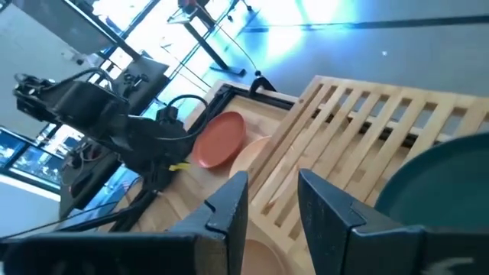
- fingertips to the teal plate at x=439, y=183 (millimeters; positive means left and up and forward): [-152, -55, +87]
